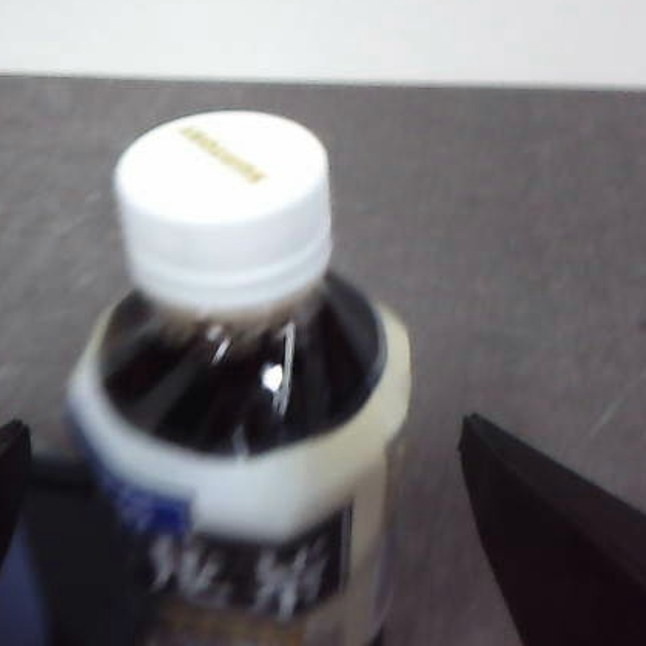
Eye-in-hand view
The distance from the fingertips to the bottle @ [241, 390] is 0.9 in.
